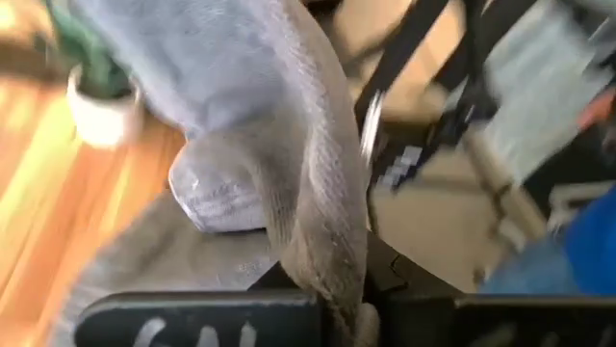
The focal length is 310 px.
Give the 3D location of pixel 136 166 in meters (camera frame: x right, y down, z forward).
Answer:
(-0.282, -0.017, 0.501)

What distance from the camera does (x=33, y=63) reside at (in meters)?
0.535

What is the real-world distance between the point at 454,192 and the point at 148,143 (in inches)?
76.47

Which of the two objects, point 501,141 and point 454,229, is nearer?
point 454,229

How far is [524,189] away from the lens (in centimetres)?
218.3

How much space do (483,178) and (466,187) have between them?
23.0cm

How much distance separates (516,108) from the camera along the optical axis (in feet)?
7.302

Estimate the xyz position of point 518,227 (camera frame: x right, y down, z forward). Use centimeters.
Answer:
(134.6, 33.0, 200.0)

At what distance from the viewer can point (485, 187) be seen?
2168mm

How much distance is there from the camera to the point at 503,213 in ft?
6.793

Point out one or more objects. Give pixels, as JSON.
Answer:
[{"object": "grey fabric", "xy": [290, 183]}]

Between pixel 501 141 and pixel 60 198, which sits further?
pixel 501 141

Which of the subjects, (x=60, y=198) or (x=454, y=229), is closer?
(x=60, y=198)

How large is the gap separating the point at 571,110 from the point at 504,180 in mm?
600

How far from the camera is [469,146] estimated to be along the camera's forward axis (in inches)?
94.29

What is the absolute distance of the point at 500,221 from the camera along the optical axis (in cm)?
201.1

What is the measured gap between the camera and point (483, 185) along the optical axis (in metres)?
2.175

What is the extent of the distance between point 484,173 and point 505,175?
0.541 ft
